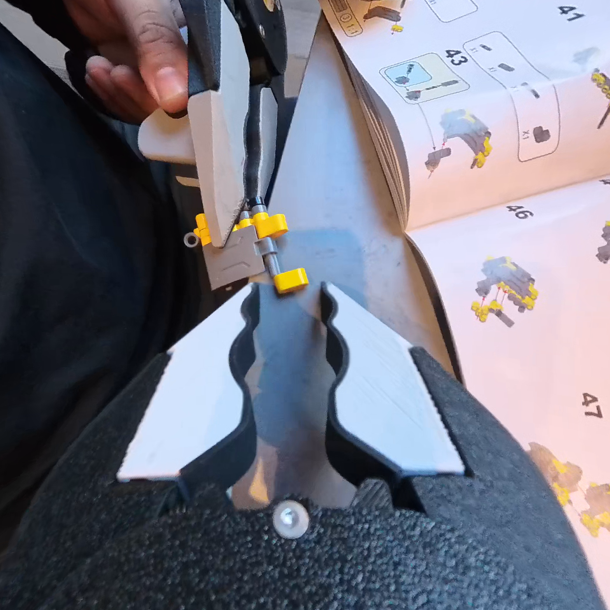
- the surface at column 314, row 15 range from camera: 8.1in
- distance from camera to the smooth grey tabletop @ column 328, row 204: 6.5in
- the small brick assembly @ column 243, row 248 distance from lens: 6.0in
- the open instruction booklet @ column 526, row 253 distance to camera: 5.7in
